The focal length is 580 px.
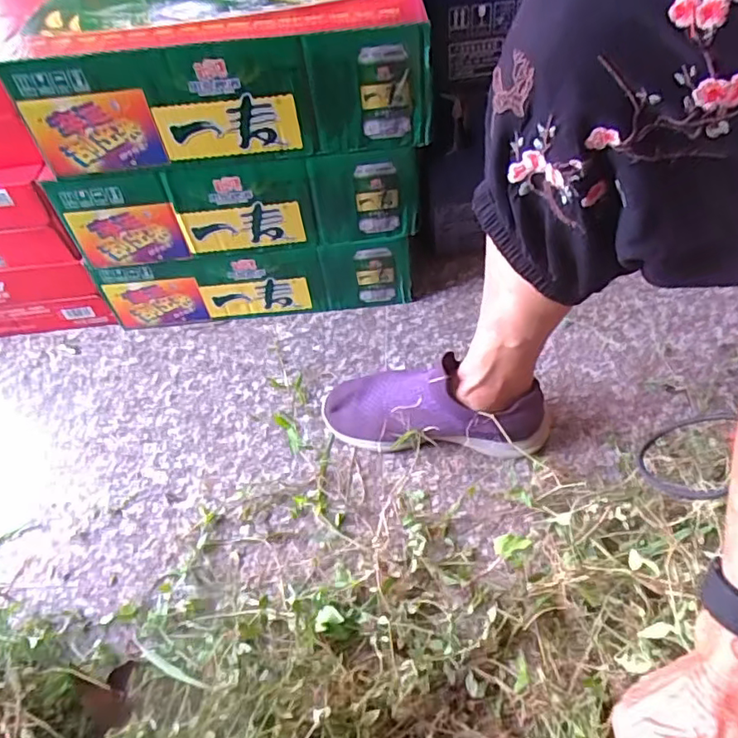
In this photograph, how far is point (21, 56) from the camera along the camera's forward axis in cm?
56.1

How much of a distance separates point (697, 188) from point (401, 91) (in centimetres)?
36.9

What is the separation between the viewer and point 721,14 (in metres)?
0.241

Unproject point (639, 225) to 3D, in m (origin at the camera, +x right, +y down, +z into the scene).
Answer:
(0.149, -0.079, 0.311)

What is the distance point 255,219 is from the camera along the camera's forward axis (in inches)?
26.97

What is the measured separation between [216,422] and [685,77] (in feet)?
1.970

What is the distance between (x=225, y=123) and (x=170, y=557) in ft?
1.464

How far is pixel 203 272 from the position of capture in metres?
0.754

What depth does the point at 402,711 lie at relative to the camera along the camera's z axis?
466mm

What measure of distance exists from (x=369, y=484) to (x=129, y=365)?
1.237 ft

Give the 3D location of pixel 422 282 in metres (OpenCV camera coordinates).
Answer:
(0.079, -0.127, 0.849)

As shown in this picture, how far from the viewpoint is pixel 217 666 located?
1.572 feet

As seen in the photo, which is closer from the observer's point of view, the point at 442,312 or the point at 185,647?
the point at 185,647

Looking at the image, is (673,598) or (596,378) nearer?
(673,598)

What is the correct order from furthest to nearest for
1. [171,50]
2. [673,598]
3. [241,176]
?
1. [241,176]
2. [171,50]
3. [673,598]

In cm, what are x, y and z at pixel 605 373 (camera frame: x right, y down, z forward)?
(28.8, 0.5, 69.5)

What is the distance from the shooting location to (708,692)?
13.03 inches

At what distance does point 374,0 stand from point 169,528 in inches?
23.40

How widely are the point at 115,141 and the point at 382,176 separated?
11.05 inches

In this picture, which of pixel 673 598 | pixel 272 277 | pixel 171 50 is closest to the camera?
pixel 673 598

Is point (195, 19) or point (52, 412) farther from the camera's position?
point (52, 412)

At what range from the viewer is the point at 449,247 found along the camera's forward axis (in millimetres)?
833

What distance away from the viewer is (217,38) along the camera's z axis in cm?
54.9
